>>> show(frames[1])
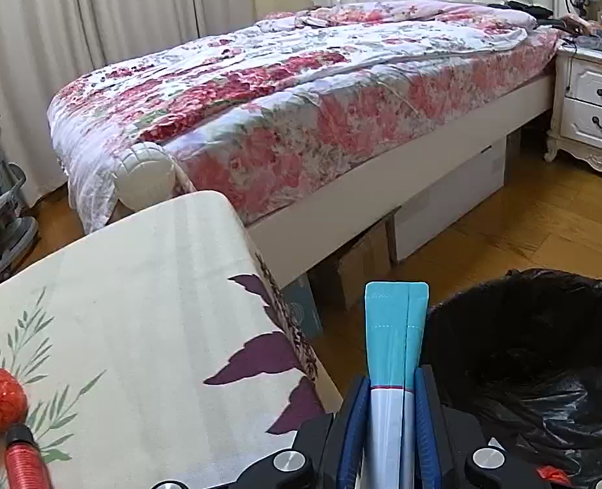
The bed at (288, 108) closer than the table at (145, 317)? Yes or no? No.
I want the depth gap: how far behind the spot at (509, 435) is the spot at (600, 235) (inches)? The spot at (600, 235) is more remote from the camera than the spot at (509, 435) by 33 inches.
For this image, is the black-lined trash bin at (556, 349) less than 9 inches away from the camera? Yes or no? No.
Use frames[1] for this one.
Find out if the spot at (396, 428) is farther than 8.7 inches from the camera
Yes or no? No.
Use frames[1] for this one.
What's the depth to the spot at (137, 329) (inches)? In camera coordinates, the spot at (137, 329) has a depth of 9 inches.
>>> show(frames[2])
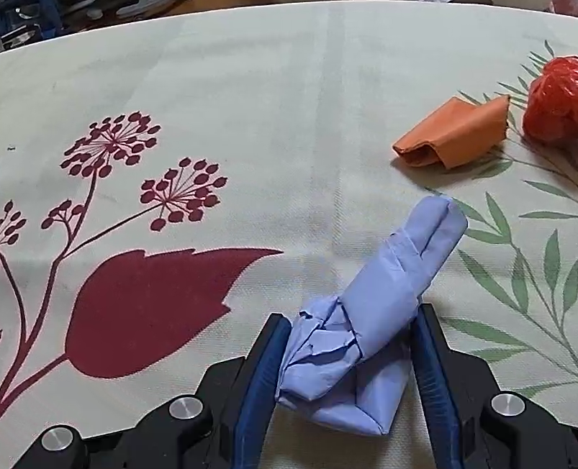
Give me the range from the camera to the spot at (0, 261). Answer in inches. The range from the camera to the spot at (0, 261) is 7 inches.
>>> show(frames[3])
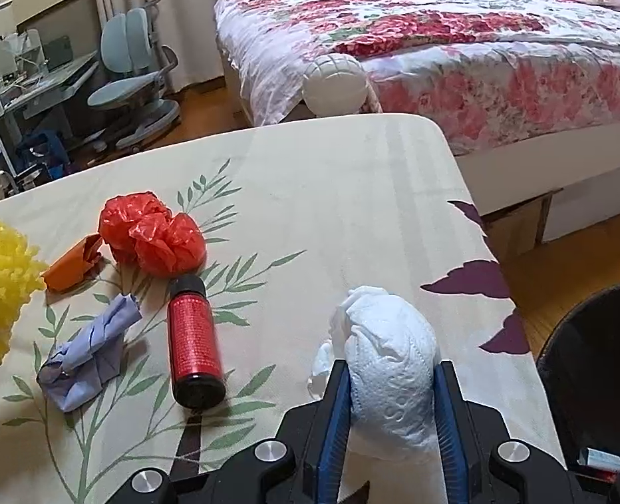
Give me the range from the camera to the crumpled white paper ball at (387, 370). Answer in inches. Seen from the camera, the crumpled white paper ball at (387, 370) lies at a depth of 4 inches.
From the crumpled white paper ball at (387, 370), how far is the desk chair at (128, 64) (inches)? A straight line from the crumpled white paper ball at (387, 370) to the desk chair at (128, 64) would be 107 inches long.
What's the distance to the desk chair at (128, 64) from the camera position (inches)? The image puts the desk chair at (128, 64) at a depth of 88 inches.
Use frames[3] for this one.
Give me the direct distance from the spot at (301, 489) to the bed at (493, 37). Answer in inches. The bed at (493, 37) lies at a distance from the spot at (301, 489) of about 32 inches.
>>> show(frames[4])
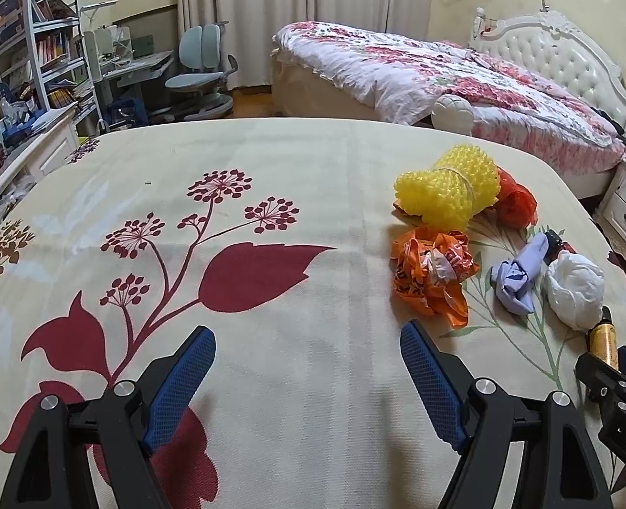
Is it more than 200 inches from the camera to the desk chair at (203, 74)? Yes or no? No.
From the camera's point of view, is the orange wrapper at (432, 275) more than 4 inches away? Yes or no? Yes.
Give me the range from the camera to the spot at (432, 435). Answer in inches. From the lens, the spot at (432, 435) is about 4 inches away.
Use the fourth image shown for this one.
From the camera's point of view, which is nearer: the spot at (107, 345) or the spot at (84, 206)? Of the spot at (107, 345) and the spot at (84, 206), the lower depth value goes to the spot at (107, 345).
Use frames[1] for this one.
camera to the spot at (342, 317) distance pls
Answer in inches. The camera is separated from the spot at (342, 317) by 43 inches.
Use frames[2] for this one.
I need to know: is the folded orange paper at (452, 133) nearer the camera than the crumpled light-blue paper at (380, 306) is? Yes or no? No.
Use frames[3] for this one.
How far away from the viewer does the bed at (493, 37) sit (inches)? The scene depth at the bed at (493, 37) is 26 inches.
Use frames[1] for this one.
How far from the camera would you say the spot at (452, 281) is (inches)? From where the picture was taken, the spot at (452, 281) is about 44 inches away.
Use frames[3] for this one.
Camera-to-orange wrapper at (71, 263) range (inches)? The range from the camera to the orange wrapper at (71, 263) is 10 inches.
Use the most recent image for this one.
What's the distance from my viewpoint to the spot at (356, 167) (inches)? Seen from the camera, the spot at (356, 167) lies at a depth of 11 inches.
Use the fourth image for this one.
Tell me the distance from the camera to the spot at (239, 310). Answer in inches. From where the picture was taken, the spot at (239, 310) is about 6 inches away.
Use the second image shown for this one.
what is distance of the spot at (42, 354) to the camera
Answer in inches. The distance between the lens and the spot at (42, 354) is 6 inches.
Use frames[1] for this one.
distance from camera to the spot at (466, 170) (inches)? The camera sees the spot at (466, 170) at a depth of 49 inches.
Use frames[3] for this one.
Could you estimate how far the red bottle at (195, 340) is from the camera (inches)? The scene depth at the red bottle at (195, 340) is 7 inches.
